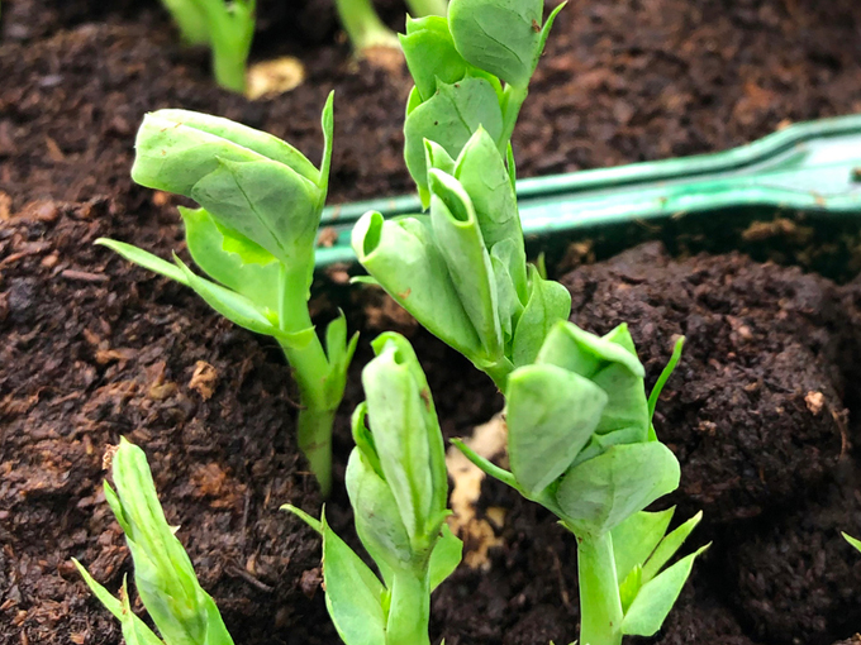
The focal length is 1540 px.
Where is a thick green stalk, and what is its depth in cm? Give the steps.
Position in the image: (308, 376)
Edges: (293, 267), (326, 496)
Size in the image = sqrt((326 - 293)**2 + (496 - 267)**2) = 231 px
True size ~ 2.5 cm
Distance from the camera = focal length * true size / size in the image = 1540 * 2.5 / 231 = 16.7 cm
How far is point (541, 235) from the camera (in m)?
0.18
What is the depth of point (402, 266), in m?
0.12
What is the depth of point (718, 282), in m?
0.18
